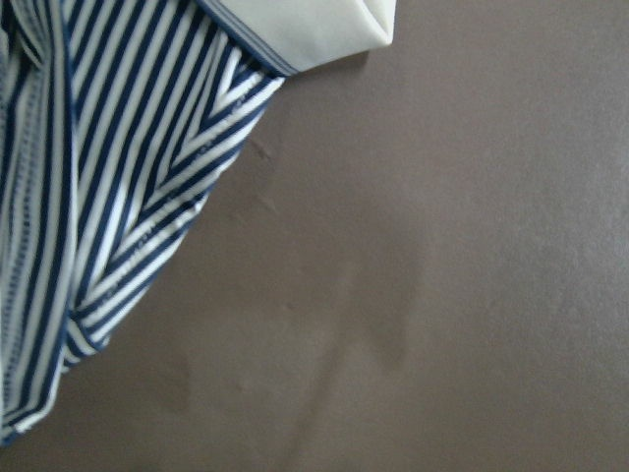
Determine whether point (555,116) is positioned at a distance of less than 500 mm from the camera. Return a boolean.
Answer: true
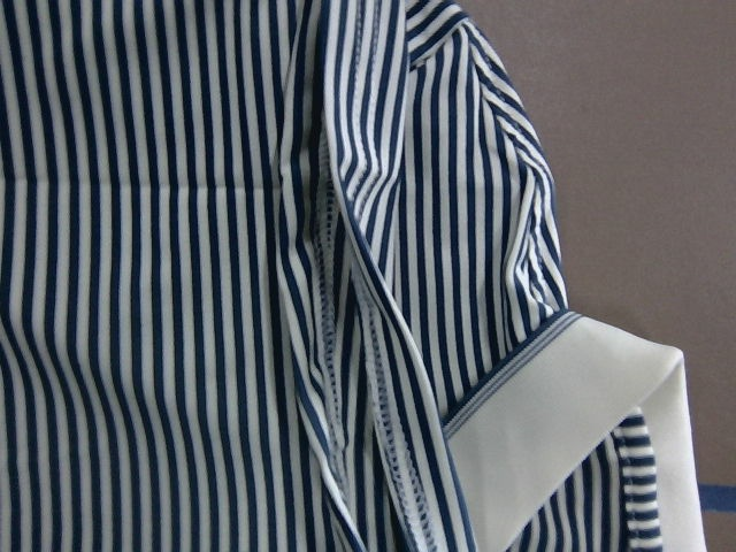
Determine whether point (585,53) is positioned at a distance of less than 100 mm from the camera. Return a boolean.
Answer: false
